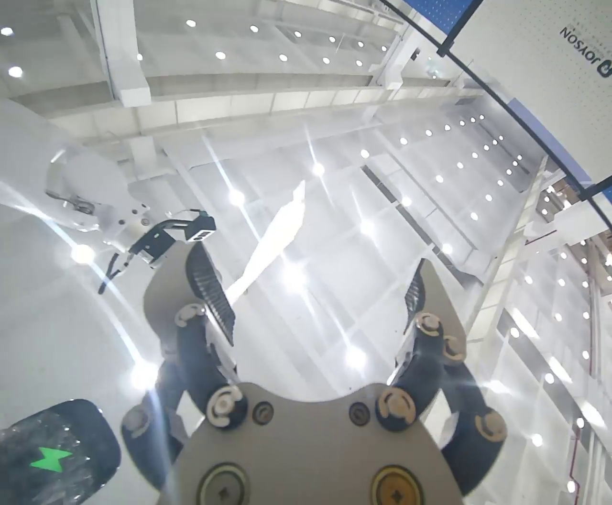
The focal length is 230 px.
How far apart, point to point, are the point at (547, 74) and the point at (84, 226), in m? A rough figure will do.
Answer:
roughly 2.30 meters
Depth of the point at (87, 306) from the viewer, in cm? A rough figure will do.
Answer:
The camera is 225 centimeters from the point at (87, 306).
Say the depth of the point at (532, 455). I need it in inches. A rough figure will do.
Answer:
117 inches from the camera.
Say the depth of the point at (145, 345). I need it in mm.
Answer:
Close to 2266 millimeters.
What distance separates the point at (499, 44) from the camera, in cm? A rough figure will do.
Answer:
Approximately 135 centimeters.
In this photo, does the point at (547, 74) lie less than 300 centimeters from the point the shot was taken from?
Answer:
Yes.
